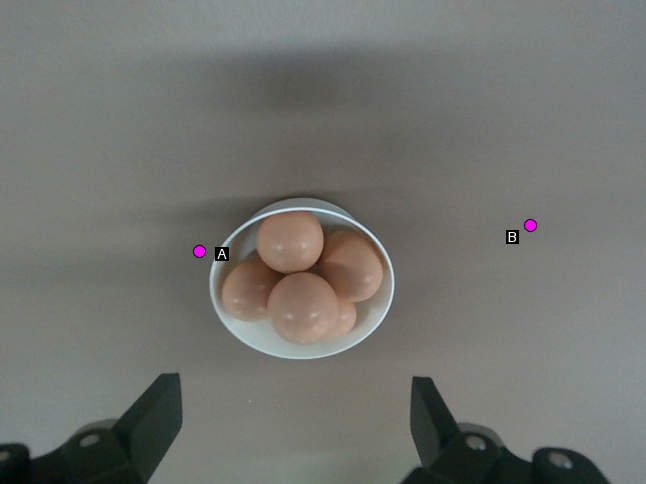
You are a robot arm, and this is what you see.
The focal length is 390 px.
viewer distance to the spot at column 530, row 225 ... 29 cm
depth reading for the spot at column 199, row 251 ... 29 cm
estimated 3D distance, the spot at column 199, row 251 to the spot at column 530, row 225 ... 25 cm
